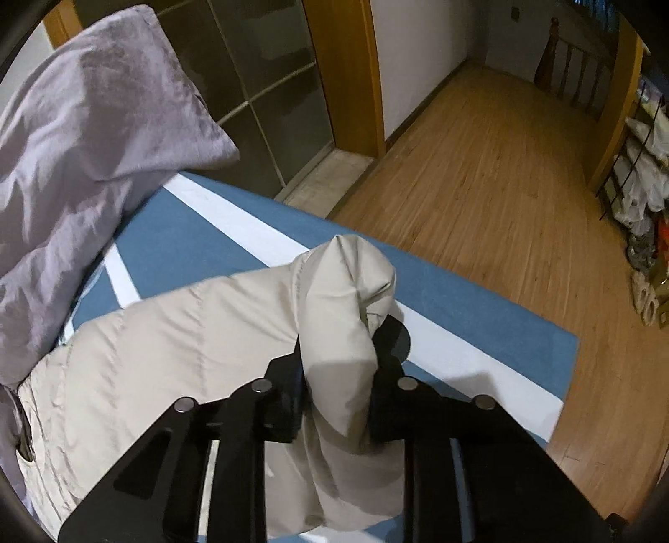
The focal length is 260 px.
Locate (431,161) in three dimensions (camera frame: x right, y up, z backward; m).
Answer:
(0.549, 0.618, -1.284)

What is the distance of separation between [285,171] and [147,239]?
1086mm

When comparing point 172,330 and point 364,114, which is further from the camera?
point 364,114

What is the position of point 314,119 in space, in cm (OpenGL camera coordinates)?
(-10.2, 79.5, -117.8)

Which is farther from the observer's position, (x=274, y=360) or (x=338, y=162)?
(x=338, y=162)

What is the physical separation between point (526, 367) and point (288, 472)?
148mm

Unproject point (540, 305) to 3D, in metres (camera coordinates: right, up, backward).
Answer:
(0.836, -0.140, -0.791)

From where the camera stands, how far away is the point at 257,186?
1122 mm

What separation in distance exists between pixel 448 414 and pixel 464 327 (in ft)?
0.291

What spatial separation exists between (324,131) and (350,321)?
144.4 centimetres

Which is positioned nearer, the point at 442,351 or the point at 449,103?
the point at 442,351

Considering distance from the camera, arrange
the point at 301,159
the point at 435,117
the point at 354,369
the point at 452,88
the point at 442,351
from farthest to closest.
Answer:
the point at 452,88, the point at 435,117, the point at 301,159, the point at 442,351, the point at 354,369

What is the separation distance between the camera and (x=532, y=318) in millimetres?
131

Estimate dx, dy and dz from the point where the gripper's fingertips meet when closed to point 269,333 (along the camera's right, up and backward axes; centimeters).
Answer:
(-3.5, 0.3, -0.2)

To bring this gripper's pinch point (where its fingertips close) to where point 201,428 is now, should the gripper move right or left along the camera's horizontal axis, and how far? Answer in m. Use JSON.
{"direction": "left", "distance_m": 0.042}

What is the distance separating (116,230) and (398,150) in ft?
4.802

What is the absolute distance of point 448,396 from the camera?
0.122 metres

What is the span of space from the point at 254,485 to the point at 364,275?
0.086 meters

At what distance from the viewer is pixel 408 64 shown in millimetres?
1118

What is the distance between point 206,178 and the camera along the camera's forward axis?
0.877 feet

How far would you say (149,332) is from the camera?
0.494 feet

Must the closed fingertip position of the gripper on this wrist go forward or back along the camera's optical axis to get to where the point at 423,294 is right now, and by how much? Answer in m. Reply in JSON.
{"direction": "forward", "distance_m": 0.026}

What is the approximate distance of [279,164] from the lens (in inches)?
45.88

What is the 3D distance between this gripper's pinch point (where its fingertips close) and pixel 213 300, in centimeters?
8.7

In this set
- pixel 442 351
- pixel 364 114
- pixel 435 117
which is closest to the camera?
pixel 442 351

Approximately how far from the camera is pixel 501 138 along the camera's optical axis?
52.27 inches

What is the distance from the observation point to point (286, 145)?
1138mm
